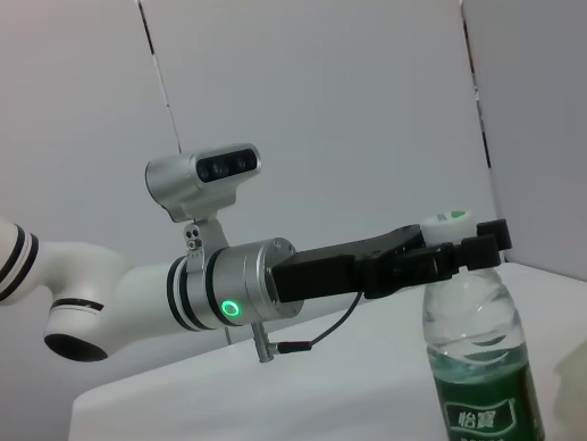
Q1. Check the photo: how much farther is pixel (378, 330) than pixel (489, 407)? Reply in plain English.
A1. The depth of pixel (378, 330) exceeds that of pixel (489, 407) by 38.8 centimetres.

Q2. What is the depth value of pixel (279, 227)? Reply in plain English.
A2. Relative to the camera, pixel (279, 227) sits at a depth of 91.1 centimetres.

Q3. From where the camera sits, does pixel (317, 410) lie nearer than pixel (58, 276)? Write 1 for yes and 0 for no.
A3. 0

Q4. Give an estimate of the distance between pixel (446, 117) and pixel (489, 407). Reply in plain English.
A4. The straight-line distance between pixel (446, 117) and pixel (489, 407) is 58.9 centimetres.

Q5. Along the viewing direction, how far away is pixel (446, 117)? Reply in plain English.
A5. In this image, the depth of pixel (446, 117) is roughly 94.0 centimetres.

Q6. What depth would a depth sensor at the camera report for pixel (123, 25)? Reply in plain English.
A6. Measured from the camera, pixel (123, 25) is 82.6 centimetres away.

